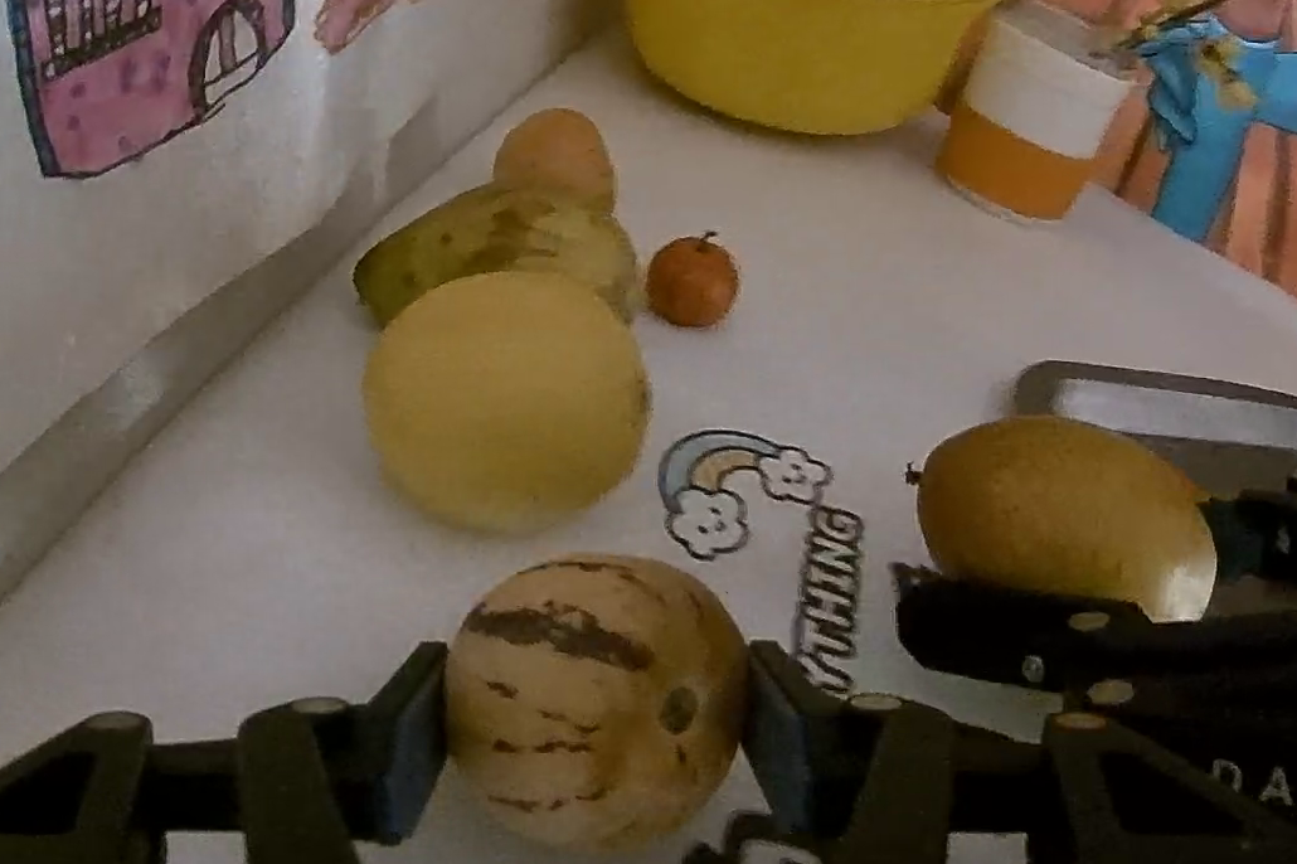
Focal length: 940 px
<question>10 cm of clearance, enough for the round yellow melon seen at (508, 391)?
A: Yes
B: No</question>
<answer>A</answer>
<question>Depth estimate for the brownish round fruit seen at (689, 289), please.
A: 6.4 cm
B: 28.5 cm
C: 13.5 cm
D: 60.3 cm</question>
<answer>B</answer>
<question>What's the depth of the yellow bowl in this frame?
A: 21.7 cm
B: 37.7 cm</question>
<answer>B</answer>
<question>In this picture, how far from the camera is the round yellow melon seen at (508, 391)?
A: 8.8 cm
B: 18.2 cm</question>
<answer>B</answer>
